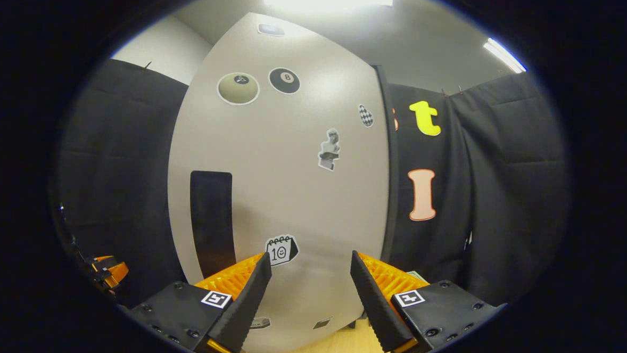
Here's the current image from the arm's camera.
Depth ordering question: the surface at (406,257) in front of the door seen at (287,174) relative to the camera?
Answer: nope
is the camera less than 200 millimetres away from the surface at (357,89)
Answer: nope
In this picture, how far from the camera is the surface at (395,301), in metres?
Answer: 0.059 metres
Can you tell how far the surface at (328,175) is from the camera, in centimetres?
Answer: 20.9 centimetres
